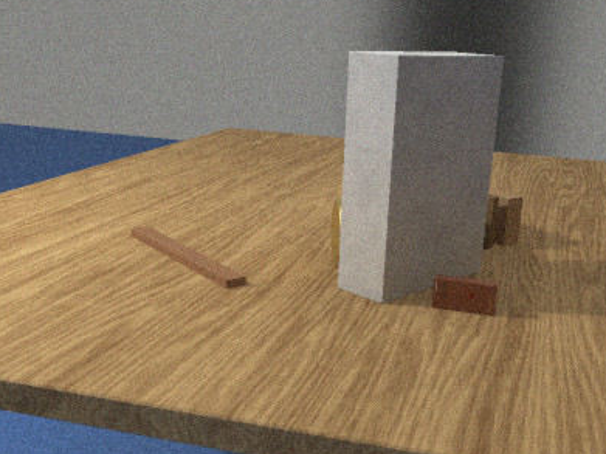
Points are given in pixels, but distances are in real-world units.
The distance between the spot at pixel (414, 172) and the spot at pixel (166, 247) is 33.2 cm.
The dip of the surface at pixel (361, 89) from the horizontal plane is 90 deg.
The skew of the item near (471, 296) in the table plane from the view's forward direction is 72 deg.
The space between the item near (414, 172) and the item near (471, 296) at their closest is 3.5 cm.
